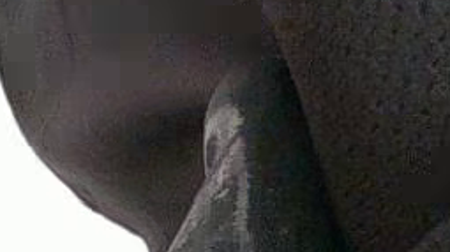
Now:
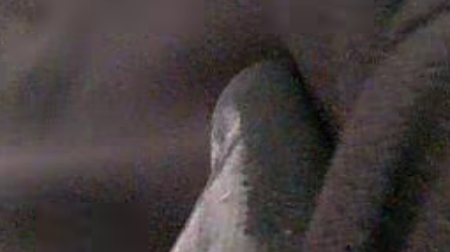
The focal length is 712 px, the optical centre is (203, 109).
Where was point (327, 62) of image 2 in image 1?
on the gripper
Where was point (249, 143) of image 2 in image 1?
on the gripper
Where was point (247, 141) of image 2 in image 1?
on the gripper
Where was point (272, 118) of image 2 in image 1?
on the gripper
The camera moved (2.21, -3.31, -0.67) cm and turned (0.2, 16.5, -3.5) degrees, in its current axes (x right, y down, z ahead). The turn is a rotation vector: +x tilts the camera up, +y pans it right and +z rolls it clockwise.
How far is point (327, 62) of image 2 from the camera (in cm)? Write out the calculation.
In image 1: it moves with the camera, so can't triangulate
Depth by eye: about 7.2 cm
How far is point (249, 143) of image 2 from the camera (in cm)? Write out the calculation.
In image 1: it moves with the camera, so can't triangulate
Depth by eye: about 7.1 cm
